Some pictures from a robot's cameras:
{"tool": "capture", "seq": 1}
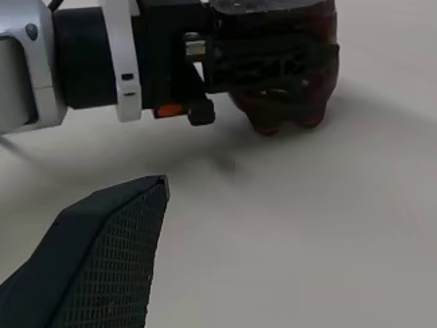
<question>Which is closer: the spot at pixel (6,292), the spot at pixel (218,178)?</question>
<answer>the spot at pixel (6,292)</answer>
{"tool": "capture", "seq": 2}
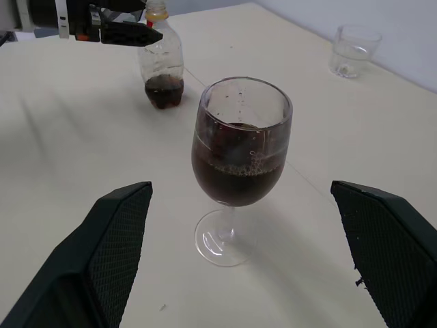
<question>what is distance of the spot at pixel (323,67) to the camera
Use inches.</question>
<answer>approximately 22.7 inches</answer>
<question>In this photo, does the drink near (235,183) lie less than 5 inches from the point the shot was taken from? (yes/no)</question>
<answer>no</answer>
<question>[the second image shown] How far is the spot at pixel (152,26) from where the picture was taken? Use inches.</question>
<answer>approximately 14.5 inches</answer>
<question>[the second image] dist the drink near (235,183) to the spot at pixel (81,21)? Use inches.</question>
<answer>approximately 10.8 inches</answer>
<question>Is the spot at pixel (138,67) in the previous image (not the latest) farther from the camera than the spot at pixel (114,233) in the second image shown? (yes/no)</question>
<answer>yes</answer>
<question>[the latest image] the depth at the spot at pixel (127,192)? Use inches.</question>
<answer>approximately 3.3 inches</answer>
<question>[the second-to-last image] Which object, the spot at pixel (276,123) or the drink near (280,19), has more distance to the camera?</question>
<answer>the spot at pixel (276,123)</answer>
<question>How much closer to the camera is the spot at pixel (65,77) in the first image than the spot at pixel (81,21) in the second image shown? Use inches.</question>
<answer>2.0 inches</answer>
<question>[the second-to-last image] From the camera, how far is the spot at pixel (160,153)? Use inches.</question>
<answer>approximately 12.7 inches</answer>
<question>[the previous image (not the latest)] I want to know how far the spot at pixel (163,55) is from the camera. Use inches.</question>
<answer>approximately 10.4 inches</answer>
